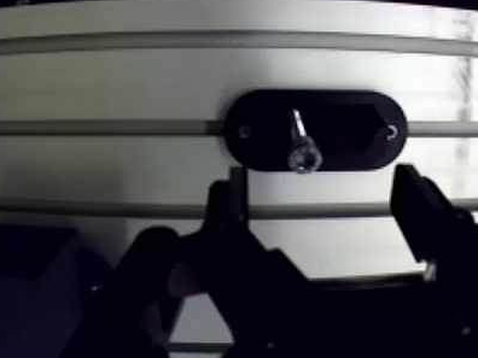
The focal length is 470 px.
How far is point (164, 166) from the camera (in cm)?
26.5
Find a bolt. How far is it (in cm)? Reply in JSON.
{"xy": [302, 144], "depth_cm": 21.0}
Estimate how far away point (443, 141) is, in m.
0.265
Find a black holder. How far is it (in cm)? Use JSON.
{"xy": [366, 130], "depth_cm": 25.0}
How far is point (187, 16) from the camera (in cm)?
25.0
